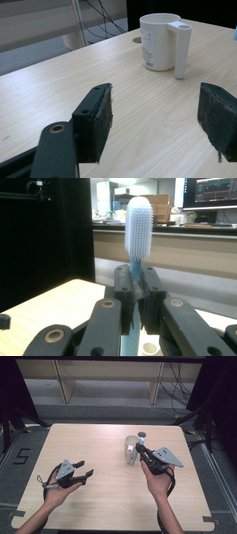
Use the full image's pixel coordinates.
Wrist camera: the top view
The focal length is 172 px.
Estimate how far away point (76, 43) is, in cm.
169.4
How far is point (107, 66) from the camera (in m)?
0.379
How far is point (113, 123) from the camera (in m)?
0.243
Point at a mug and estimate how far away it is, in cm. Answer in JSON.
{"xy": [160, 41], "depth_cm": 30.5}
